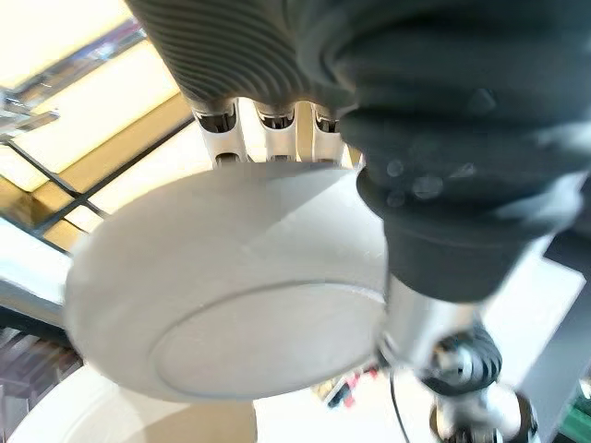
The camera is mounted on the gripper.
Q: what depth is pixel (87, 353) at
Measure in cm. Round it.
A: Roughly 12 cm.
Q: what depth is pixel (403, 31) at
Measure in cm. Round it.
A: Roughly 5 cm.
Q: what depth is pixel (440, 344) at
Measure in cm. Round it.
A: Roughly 18 cm.
Q: what depth is pixel (279, 296) at
Measure in cm. Round it.
A: Roughly 12 cm.
